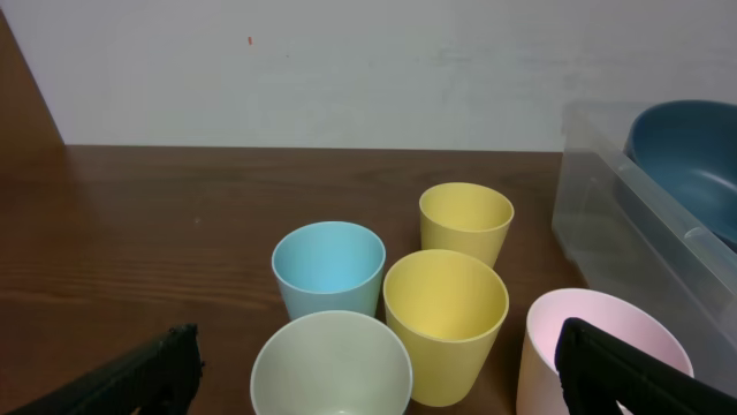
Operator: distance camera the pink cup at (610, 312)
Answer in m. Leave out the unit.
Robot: 0.221
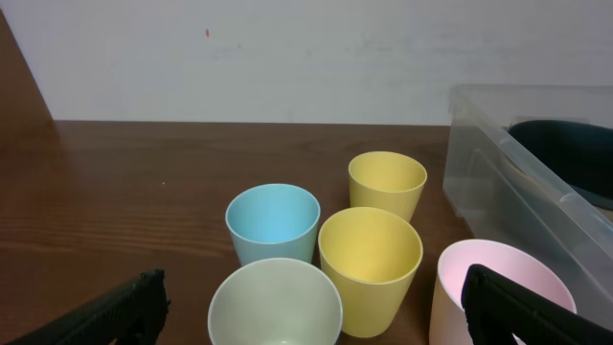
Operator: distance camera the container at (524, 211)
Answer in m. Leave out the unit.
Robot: 0.241
